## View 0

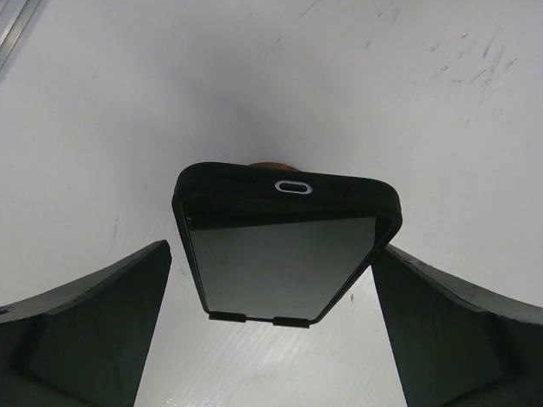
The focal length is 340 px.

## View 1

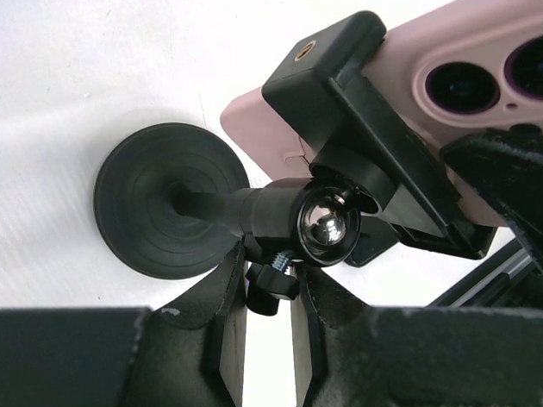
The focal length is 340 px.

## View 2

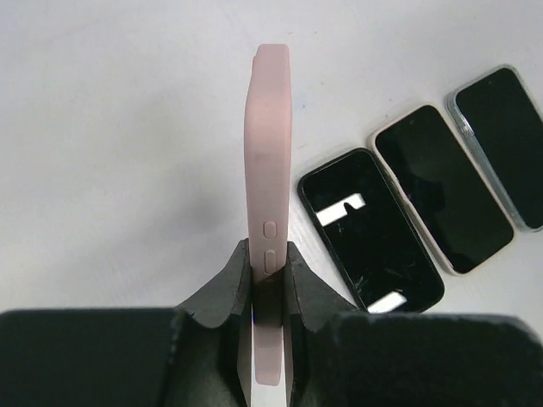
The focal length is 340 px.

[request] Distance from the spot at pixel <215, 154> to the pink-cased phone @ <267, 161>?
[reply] ~21.0 centimeters
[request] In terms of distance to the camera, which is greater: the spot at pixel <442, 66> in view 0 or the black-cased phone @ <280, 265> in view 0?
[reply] the spot at pixel <442, 66> in view 0
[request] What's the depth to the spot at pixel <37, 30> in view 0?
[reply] ~22.9 centimeters
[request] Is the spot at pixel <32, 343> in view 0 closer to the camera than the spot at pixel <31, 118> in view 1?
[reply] yes
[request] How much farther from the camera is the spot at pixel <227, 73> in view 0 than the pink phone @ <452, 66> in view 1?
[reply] 15.5 centimeters
